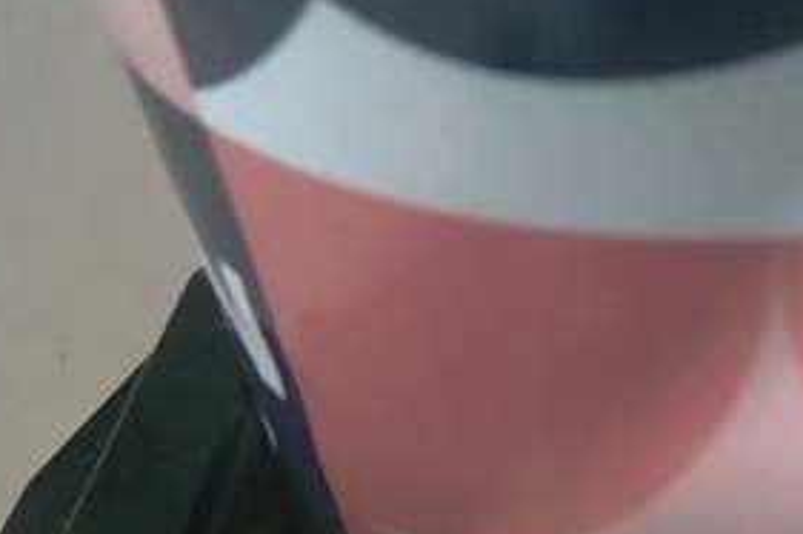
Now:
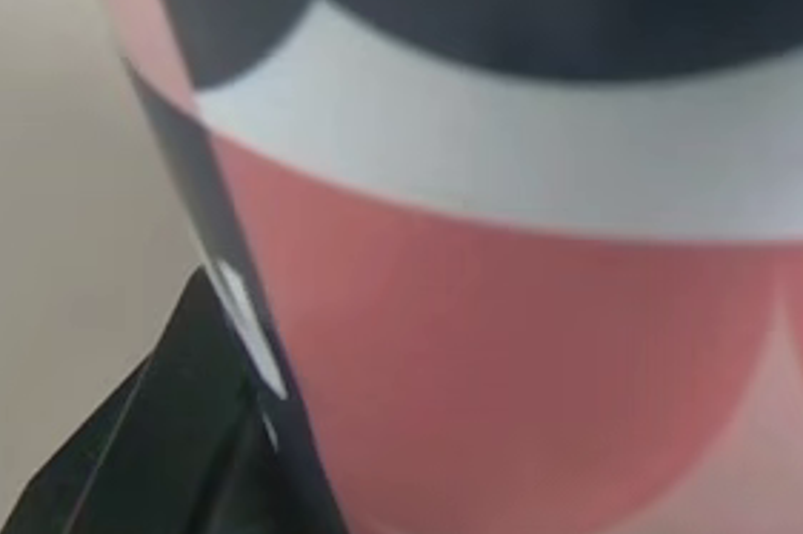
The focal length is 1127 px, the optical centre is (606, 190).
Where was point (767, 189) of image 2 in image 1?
moved
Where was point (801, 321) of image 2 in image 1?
moved
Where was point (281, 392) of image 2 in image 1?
on the gripper
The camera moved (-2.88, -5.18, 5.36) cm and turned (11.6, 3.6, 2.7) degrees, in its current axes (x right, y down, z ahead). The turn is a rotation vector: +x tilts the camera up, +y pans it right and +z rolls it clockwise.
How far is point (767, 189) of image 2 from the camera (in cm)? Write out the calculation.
Same point in image 1: it moved, so can't triangulate
Depth ≈ 4.6 cm
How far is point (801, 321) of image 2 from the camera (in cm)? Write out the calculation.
Same point in image 1: it moved, so can't triangulate
Depth ≈ 5.1 cm
